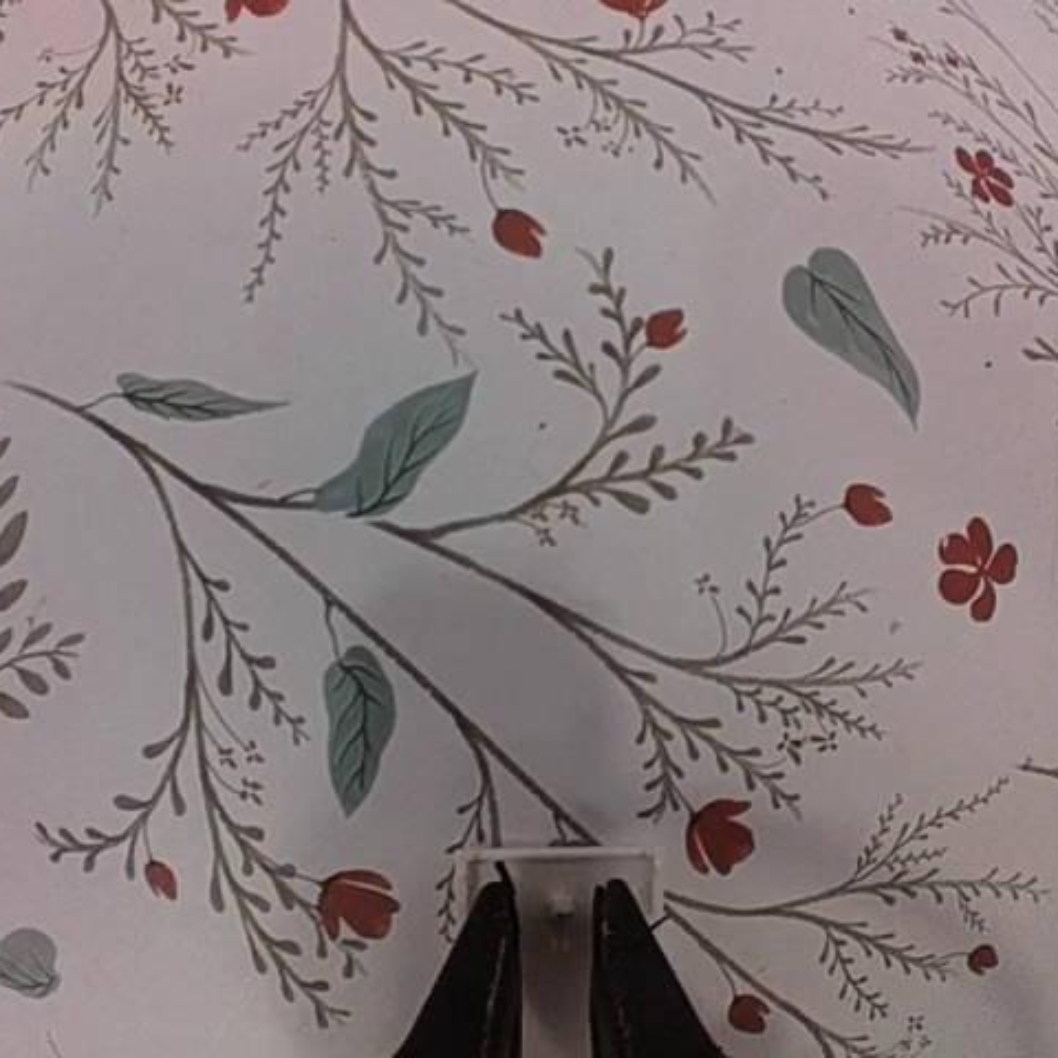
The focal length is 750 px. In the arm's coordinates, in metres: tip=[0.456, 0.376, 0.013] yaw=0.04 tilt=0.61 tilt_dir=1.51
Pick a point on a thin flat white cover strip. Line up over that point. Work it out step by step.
Thin flat white cover strip: at (560, 867)
Spot straight below the gripper: (550, 898)
Offset right in the image ≈ 0.002 m
Offset up in the image ≈ 0.005 m
Image right, in the arm's axes = (cos(yaw), sin(yaw)) = (cos(0.04), sin(0.04)) = (0.999, 0.040)
Image up, in the arm's axes = (-sin(yaw), cos(yaw)) = (-0.040, 0.999)
Move = offset right · image right + offset up · image up = 0.002 · (0.999, 0.040) + 0.005 · (-0.040, 0.999) = (0.002, 0.005) m
Goal = tip + move = (0.456, 0.376) + (0.002, 0.005) = (0.458, 0.381) m
Length of the move = √(0.002² + 0.005²) = 0.005 m
Already lined up (within 0.02 m)? 0.005 < 0.02, so yes
